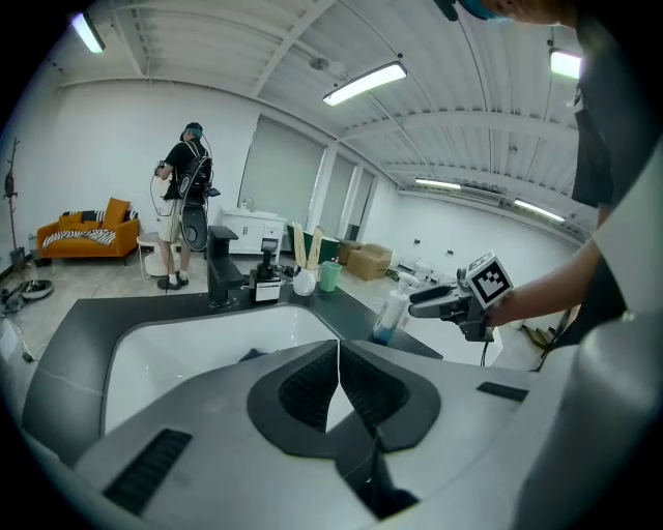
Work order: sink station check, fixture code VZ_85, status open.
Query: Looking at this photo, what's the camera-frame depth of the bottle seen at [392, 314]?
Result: Roughly 0.33 m from the viewpoint.
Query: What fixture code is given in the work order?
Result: VZ_85
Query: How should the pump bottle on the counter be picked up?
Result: Grip it gently around its body and keep it upright, without pressing the pump.
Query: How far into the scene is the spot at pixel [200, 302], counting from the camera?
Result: Around 0.30 m.
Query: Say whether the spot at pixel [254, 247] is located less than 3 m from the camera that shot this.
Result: yes
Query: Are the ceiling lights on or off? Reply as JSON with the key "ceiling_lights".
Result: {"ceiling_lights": "on"}
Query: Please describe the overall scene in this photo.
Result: A dark countertop with a white sink sits in a large, bright room with white walls and a ribbed ceiling. Someone on the right is holding a gripper near a pump bottle, and another person wearing a backpack-like rig stands in the background. An orange sofa and some cardboard boxes are also in view.
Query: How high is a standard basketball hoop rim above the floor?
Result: 10 feet (about 3.05 m)
